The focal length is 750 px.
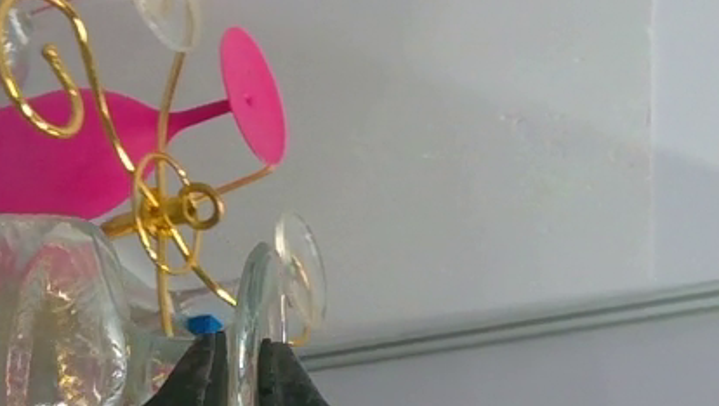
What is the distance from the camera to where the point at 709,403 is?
3.198 ft

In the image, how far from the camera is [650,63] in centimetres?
67.4

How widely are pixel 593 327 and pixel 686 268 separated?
0.14 metres

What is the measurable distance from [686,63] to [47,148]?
526mm

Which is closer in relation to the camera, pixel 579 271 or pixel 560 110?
pixel 560 110

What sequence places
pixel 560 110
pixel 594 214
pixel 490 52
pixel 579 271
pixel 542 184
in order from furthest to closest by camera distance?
pixel 579 271 > pixel 594 214 > pixel 542 184 > pixel 560 110 > pixel 490 52

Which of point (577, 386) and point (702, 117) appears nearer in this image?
point (702, 117)

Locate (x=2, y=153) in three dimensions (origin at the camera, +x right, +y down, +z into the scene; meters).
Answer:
(-0.217, -0.031, 0.432)

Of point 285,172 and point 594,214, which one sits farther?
point 594,214

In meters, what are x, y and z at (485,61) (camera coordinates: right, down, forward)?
(0.101, -0.116, 0.652)

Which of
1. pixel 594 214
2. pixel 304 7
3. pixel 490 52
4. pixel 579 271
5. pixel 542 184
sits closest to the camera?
pixel 304 7

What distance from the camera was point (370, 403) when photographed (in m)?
1.09

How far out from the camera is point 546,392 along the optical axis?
40.72 inches

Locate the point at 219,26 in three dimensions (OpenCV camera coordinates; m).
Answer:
(-0.111, -0.137, 0.585)

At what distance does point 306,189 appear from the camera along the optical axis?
0.78 meters

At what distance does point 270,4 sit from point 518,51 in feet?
0.69

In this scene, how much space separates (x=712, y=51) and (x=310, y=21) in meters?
0.34

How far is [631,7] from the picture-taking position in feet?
2.03

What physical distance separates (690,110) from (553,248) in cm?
24.8

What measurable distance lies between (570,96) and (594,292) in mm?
417

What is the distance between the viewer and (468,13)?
60.4cm

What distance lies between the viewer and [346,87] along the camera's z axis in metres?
0.66

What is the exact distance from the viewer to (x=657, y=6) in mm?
620
